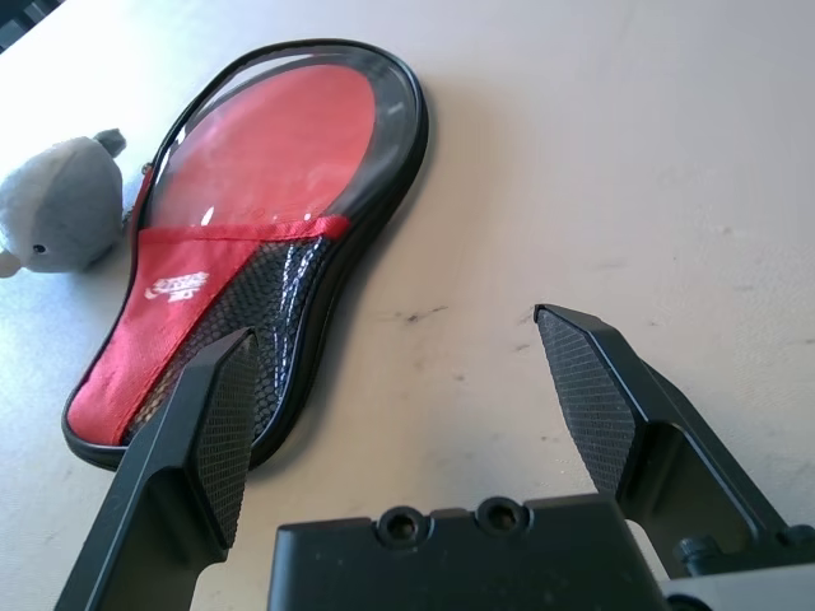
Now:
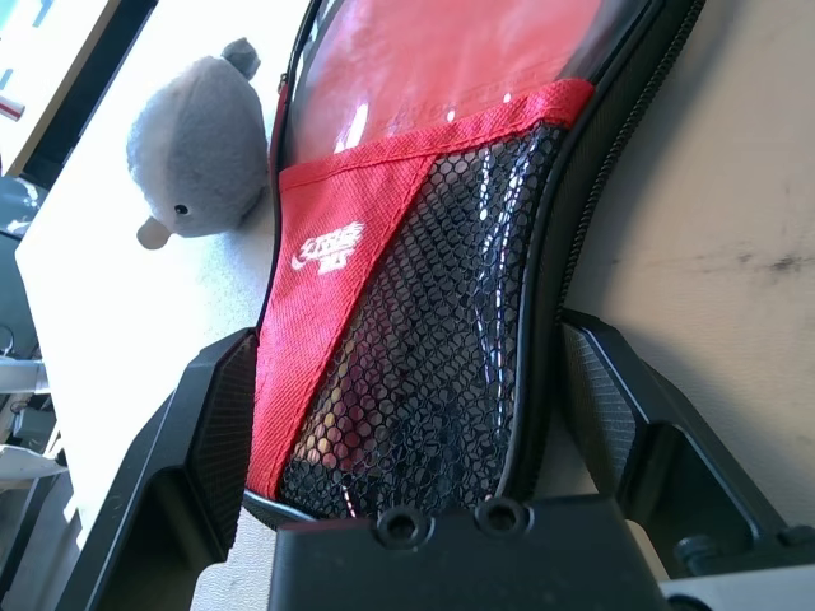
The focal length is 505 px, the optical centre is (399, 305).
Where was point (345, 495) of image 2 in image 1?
hidden
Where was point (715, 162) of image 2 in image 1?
[395, 269]
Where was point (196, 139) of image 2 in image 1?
[66, 198]
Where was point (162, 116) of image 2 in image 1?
[40, 176]
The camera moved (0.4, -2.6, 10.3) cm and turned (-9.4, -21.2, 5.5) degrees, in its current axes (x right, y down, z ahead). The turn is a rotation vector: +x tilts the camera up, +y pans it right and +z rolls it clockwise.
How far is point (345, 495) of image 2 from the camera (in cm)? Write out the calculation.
Same point in image 1: hidden, so can't triangulate
Depth ~ 12.6 cm
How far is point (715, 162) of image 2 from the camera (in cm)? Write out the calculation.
Same point in image 1: (395, 269)
Lens distortion: small
Corrected for the turn = (395, 269) rotated by (9.4, 21.2, -5.5) degrees = (585, 169)
Shift in x = 585 - 715 = -130 px
Pixels from centre = 585 - 399 = 186 px
Depth = (focal length * move right - pixels from centre * move ahead) / shift = (505 * 0.4 - 186 * 10.3) / (-130) = (202 - 1915.8) / (-130) = -1713.8 / (-130) = 13.2 cm
